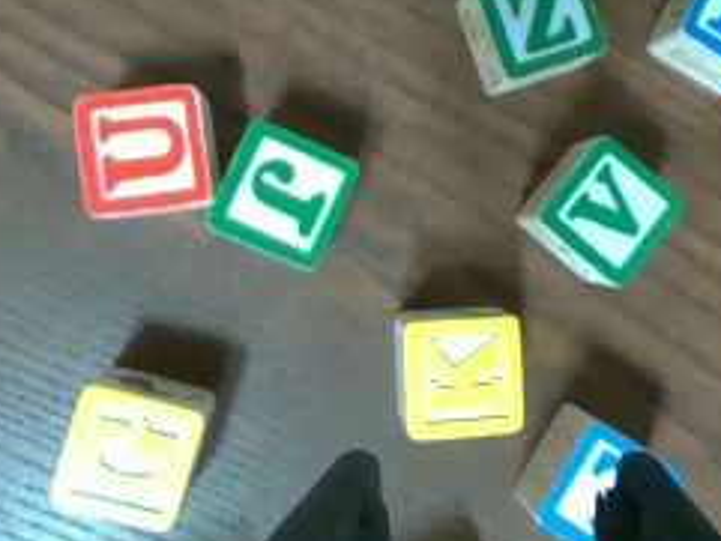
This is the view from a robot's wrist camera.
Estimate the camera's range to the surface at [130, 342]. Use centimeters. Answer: 27.9 centimeters.
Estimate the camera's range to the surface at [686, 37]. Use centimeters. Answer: 25.4 centimeters.
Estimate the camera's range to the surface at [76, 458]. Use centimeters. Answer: 24.9 centimeters.
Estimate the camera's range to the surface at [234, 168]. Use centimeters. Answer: 24.8 centimeters.
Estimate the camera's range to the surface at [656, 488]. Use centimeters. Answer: 8.3 centimeters.
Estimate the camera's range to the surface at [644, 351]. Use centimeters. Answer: 28.5 centimeters.
